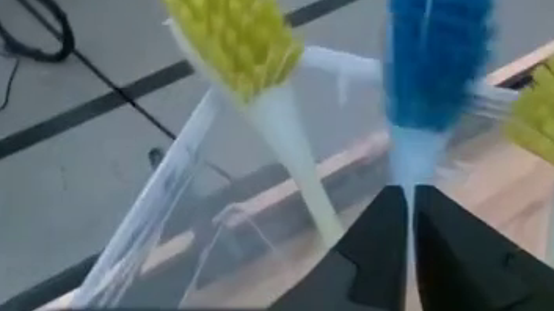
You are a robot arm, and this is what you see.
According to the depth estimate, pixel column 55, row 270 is 1.3 m from the camera.
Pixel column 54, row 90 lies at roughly 1.7 m from the camera.
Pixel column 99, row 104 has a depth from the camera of 1.6 m.
